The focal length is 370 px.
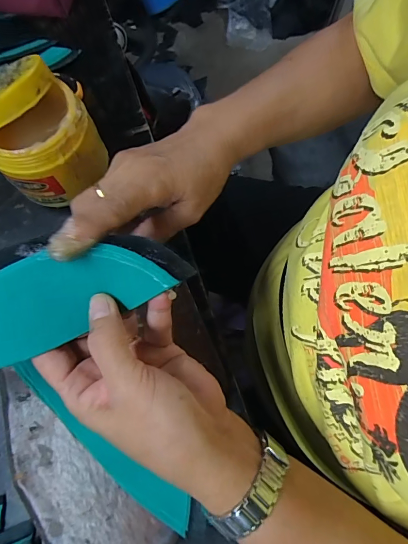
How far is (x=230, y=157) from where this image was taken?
287 millimetres

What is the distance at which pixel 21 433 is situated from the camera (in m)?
0.291

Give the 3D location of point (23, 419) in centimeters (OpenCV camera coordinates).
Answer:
(-14.3, 11.7, 29.6)

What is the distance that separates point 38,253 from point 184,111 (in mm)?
877

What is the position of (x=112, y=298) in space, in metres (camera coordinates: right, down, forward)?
(-0.054, 0.016, 0.221)

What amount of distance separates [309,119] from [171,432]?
27.2 cm

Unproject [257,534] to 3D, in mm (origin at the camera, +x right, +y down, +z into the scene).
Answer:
(29, 141, 199)

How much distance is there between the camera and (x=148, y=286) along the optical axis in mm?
217

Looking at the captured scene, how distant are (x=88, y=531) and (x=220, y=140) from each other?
0.303 meters

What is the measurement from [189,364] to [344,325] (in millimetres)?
100

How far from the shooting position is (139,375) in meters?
0.197

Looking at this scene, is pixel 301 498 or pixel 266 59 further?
pixel 266 59

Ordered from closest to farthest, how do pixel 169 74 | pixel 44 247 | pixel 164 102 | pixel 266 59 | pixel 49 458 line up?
pixel 44 247 → pixel 49 458 → pixel 164 102 → pixel 169 74 → pixel 266 59

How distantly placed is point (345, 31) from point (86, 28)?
34.3cm

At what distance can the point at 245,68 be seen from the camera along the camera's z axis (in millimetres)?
1363

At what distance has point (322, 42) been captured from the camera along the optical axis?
31.2 centimetres

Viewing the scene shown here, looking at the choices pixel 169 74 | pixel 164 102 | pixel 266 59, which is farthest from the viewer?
pixel 266 59

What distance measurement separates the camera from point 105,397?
0.688ft

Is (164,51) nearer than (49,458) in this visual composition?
No

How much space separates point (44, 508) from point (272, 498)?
177 mm

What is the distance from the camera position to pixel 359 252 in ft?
0.713

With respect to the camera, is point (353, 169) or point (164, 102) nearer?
point (353, 169)

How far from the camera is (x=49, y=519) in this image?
0.271 meters
